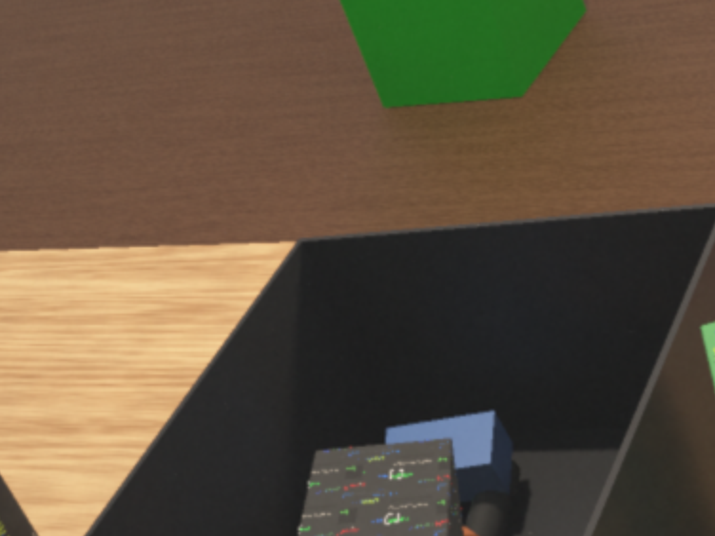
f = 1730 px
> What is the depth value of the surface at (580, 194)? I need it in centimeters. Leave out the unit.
268.0
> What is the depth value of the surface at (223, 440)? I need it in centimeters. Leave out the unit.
105.7
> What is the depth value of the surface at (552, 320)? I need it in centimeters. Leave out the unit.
109.7
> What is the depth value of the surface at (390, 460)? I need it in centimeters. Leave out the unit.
93.9
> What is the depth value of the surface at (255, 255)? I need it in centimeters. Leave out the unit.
152.8
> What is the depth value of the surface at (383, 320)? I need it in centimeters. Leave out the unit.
115.7
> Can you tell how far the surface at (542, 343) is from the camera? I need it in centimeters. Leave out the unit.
111.2
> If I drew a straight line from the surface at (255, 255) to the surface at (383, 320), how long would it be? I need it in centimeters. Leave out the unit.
38.8
